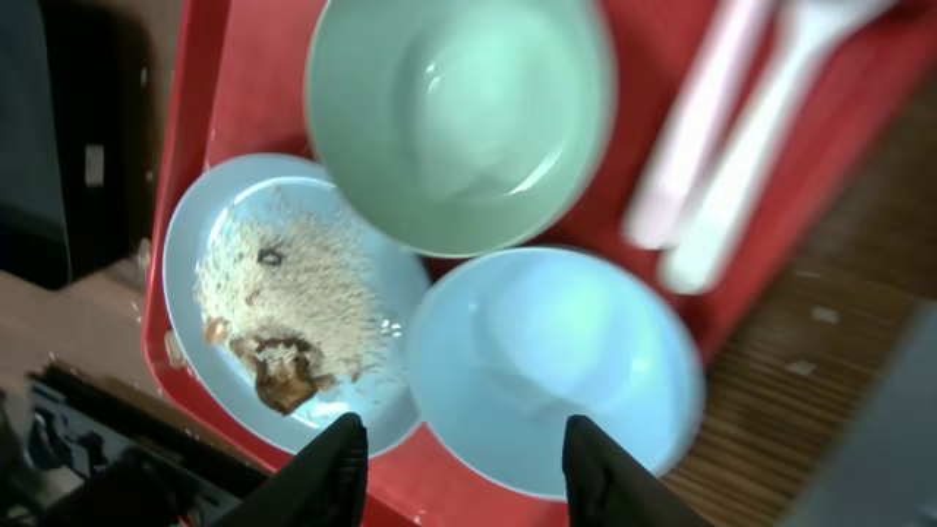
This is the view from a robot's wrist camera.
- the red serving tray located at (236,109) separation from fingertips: 24 cm.
